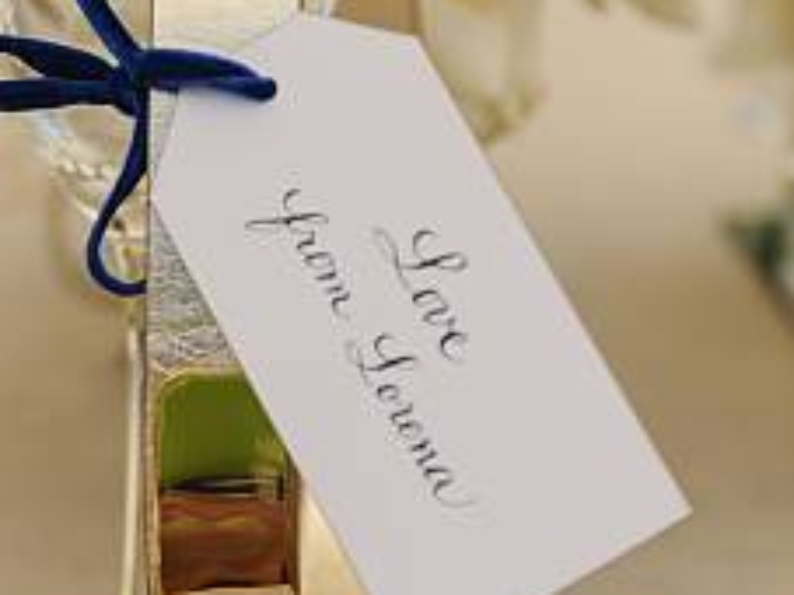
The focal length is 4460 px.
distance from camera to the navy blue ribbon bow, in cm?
72.6
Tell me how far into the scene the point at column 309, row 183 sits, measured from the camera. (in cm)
71.2
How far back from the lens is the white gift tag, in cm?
71.4
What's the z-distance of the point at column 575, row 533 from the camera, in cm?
71.6
